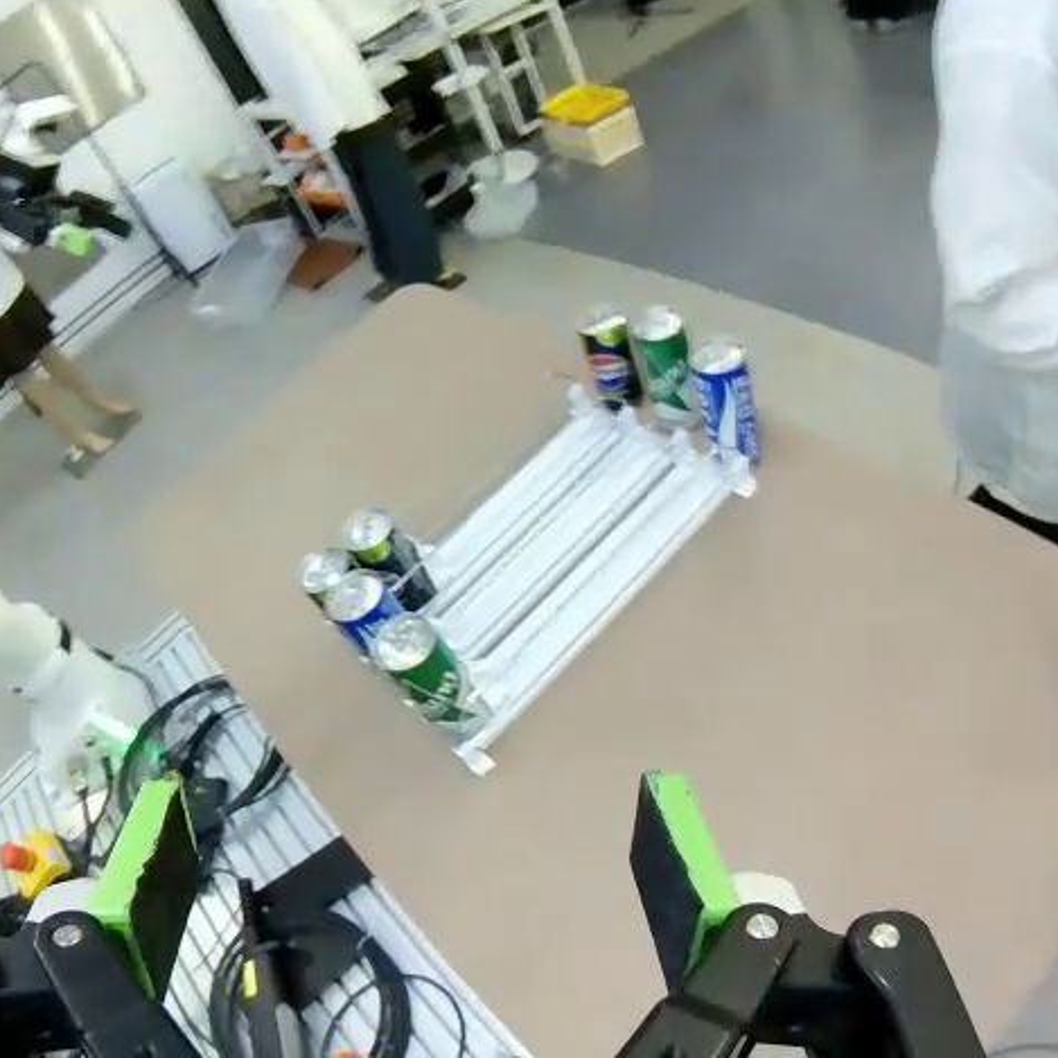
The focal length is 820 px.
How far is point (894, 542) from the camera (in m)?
0.650
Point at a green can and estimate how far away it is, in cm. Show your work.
Pixel: (409, 650)
Opposite edges: (406, 692), (449, 652)
Size in the image = √((449 − 406)² + (692 − 652)²) = 59 px
Physical size ≈ 4.6 cm
Distance = focal length × physical size / size in the image = 820 × 4.6 / 59 = 63.9 cm
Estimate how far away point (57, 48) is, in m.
3.390
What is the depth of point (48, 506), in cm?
324.9
